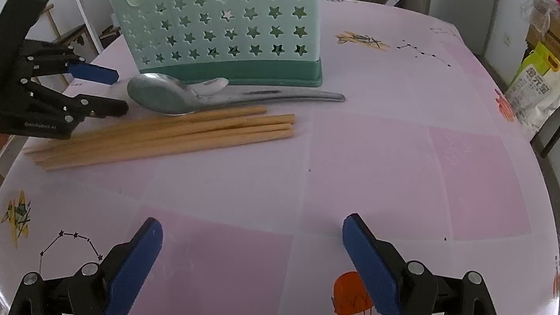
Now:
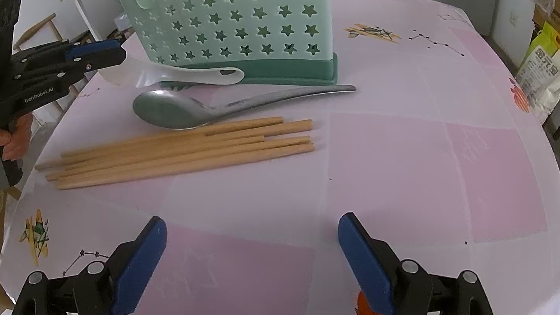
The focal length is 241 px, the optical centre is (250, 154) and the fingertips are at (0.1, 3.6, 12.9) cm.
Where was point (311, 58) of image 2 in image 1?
[298, 59]
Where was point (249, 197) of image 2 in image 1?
[230, 186]
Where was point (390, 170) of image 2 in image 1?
[372, 168]
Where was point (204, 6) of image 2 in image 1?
[196, 5]
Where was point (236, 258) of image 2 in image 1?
[215, 244]
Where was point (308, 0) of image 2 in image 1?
[299, 2]
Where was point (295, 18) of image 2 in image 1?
[285, 20]
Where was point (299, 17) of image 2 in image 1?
[289, 19]
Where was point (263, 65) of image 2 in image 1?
[250, 66]
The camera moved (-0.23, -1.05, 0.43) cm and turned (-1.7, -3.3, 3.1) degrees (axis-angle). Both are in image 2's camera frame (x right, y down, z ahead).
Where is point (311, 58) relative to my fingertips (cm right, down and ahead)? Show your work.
Match in image 1: (298, 59)
Lens distortion: small
With the camera's turn undone = (298, 59) rotated by (1.7, 3.3, -3.1) degrees = (308, 46)
Shift in y = 46 − 58 = -12 px
Pixels from centre = 46 − 154 = -108 px
Depth = (focal length × move down − pixels from centre × move ahead) ÷ shift = (241 × (-1.05) − (-108) × 0.43) ÷ (-12) = (-253.05 − (-46.44)) ÷ (-12) = -206.61 ÷ (-12) = 17.2 cm
Right of the camera ≈ 4.8 cm
Down from the camera ≈ -7.4 cm
Offset = (right, down, depth) − fingertips = (4.8, -7.4, 17.2) − (0.1, 3.6, 12.9) = (4.7, -11.0, 4.3) cm
Would closing now pinch that exact spot? no
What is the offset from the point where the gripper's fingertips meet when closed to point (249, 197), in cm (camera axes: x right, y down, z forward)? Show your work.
Match in image 1: (230, 186)
Lens distortion: small
With the camera's turn undone = (230, 186) rotated by (1.7, 3.3, -3.1) degrees = (246, 179)
Shift in y = 179 − 197 = -18 px
Pixels from centre = 179 − 154 = 25 px
Depth = (focal length × move down − pixels from centre × move ahead) ÷ shift = (241 × (-1.05) − 25 × 0.43) ÷ (-18) = (-253.05 − 10.75) ÷ (-18) = -263.8 ÷ (-18) = 14.7 cm
Right of the camera = (x − centre x) × depth ÷ focal length = (249 − 250) × 14.7 ÷ 241 = -0.1 cm
Down from the camera = (y − centre y) × depth ÷ focal length = (197 − 154) × 14.7 ÷ 241 = 2.6 cm
Offset = (right, down, depth) − fingertips = (-0.1, 2.6, 14.7) − (0.1, 3.6, 12.9) = (-0.2, -1.0, 1.8) cm
Would closing now pinch that exact spot? no
